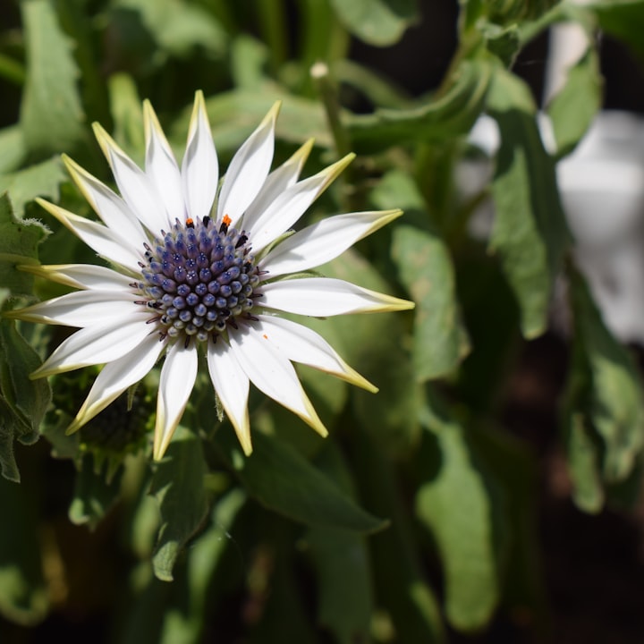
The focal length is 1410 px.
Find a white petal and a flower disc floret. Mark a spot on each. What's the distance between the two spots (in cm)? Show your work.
White petal: pixel (326, 299), depth: about 20.6 cm
Flower disc floret: pixel (199, 279), depth: about 21.6 cm
Difference across the image: about 1.9 cm
Depth difference = 21.6 - 20.6 = 1.0 cm
Total distance = sqrt(difference across the image^2 + depth difference^2) = sqrt(1.9^2 + 1.0^2) = 2.1 cm
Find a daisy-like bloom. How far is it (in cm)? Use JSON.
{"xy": [205, 277], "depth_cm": 21.6}
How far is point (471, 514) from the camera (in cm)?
28.5
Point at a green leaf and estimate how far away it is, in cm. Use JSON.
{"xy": [524, 204], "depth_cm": 26.5}
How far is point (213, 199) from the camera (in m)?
0.219
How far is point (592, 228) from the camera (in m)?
0.387
